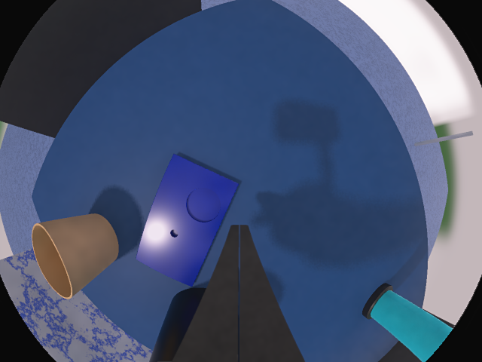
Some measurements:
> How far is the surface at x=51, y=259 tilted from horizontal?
89 degrees
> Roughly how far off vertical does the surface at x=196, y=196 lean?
89 degrees
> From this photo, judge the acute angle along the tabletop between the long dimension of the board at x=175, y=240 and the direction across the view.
65 degrees
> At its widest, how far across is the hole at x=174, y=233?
0.9 centimetres
